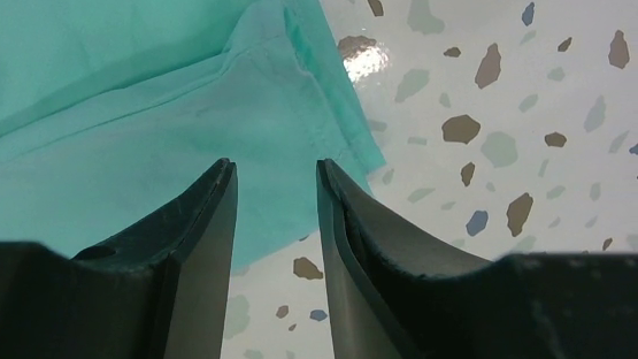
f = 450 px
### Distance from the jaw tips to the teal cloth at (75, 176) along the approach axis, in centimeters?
Still 3.0 cm.

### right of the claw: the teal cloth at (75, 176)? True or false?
False.

